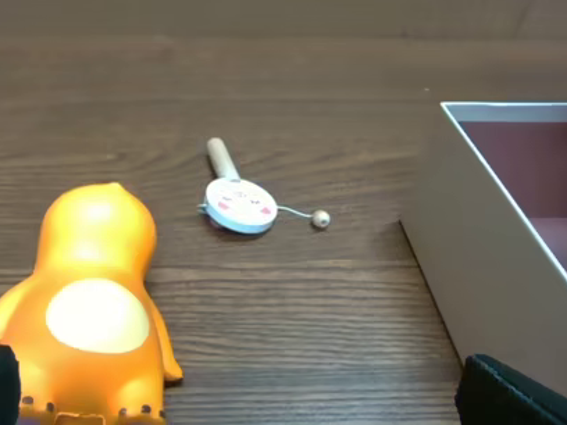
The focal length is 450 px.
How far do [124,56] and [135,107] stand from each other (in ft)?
0.38

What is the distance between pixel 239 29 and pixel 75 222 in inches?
16.19

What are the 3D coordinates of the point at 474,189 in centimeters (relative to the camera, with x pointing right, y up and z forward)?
(9.5, 1.2, 23.6)

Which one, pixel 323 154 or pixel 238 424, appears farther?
pixel 323 154

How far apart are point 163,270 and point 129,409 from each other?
12.4 centimetres

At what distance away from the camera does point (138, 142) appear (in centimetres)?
36.8

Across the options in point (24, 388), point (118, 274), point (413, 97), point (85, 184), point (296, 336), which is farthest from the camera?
point (413, 97)

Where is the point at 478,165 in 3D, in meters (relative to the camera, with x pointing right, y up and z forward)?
(0.096, 0.023, 0.232)

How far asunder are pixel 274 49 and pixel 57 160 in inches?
11.22

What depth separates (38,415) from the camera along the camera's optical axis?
14.0cm

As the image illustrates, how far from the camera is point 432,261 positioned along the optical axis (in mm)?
278

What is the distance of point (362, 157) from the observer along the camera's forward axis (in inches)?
14.82

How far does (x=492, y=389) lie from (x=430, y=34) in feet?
1.87

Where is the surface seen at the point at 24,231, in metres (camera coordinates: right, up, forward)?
(-0.173, -0.013, 0.285)

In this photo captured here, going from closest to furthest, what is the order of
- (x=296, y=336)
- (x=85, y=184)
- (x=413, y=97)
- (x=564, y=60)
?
1. (x=296, y=336)
2. (x=85, y=184)
3. (x=413, y=97)
4. (x=564, y=60)

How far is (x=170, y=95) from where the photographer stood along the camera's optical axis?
42.7 cm

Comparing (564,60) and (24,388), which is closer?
(24,388)

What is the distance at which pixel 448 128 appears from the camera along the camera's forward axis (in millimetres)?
258

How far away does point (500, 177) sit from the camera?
0.30 m

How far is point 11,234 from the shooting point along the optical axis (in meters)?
0.28

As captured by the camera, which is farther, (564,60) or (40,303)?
(564,60)

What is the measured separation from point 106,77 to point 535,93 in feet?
1.44

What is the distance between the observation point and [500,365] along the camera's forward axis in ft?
0.29
